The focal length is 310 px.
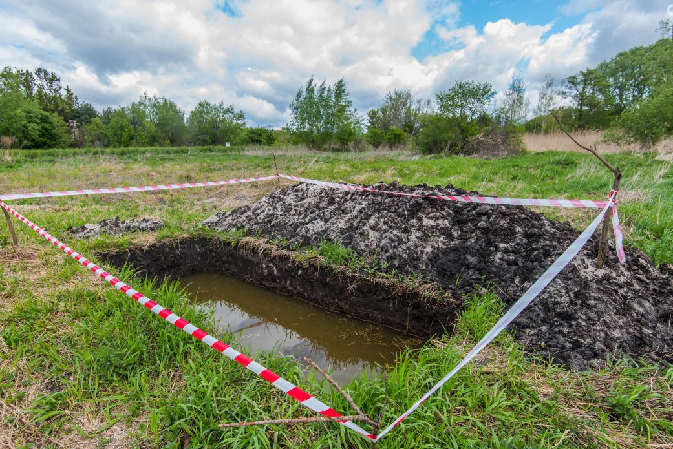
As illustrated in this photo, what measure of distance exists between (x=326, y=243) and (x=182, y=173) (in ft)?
34.8

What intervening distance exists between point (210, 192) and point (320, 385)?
8.30 metres

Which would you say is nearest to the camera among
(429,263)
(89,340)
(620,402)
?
(620,402)

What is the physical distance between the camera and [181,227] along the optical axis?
539 centimetres

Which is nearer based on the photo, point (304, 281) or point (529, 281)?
point (529, 281)

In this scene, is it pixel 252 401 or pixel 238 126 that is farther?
pixel 238 126

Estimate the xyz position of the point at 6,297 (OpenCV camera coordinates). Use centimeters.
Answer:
(-318, 71, 300)

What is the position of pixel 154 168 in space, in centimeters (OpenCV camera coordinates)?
(-825, -248, 1415)

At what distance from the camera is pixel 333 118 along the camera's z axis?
2298 cm

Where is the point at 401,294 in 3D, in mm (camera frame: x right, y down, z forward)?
(740, 802, 3432)

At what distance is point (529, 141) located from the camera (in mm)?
16037

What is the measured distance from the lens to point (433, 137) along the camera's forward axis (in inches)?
626

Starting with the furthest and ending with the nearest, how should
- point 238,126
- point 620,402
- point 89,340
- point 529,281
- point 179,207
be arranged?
1. point 238,126
2. point 179,207
3. point 529,281
4. point 89,340
5. point 620,402

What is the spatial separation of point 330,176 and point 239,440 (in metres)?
8.90

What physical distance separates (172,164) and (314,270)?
1529 cm

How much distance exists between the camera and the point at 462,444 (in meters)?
1.68

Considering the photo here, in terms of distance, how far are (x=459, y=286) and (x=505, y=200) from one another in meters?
1.15

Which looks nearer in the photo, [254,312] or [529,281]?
[529,281]

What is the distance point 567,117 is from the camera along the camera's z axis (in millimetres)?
27434

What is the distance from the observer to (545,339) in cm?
251

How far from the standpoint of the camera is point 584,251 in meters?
3.06

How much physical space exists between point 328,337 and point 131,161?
18.8m

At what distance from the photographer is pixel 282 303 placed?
422 cm
